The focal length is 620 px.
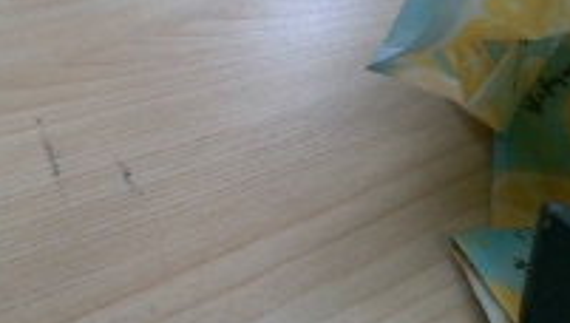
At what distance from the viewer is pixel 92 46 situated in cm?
23.7

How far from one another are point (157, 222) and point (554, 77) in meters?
0.13

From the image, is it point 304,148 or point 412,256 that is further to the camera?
point 304,148

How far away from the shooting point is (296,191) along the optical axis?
196 mm

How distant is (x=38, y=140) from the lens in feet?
0.66

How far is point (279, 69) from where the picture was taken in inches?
9.24

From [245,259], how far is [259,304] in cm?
1.5

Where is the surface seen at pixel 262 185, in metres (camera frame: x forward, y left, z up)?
(0.196, 0.008, -0.008)

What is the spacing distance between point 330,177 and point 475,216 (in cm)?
4.4

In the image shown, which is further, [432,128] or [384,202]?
[432,128]

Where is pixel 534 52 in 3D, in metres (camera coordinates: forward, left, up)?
(0.202, -0.074, 0.033)

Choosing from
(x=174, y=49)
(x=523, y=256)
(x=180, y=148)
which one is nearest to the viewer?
(x=523, y=256)

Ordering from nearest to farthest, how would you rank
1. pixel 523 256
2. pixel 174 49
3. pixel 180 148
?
pixel 523 256
pixel 180 148
pixel 174 49

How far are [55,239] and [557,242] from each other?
13.4 centimetres

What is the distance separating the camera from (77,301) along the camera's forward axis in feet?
0.53

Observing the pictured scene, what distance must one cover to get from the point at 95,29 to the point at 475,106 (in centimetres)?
14.5

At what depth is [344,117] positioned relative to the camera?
220 mm

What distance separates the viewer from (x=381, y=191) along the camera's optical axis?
19.9 centimetres

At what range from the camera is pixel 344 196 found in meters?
0.20

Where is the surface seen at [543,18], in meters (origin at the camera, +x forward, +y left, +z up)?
(0.162, -0.061, 0.034)

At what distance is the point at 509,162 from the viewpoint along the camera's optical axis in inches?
8.11

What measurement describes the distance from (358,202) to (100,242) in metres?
0.08

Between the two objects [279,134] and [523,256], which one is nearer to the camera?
[523,256]
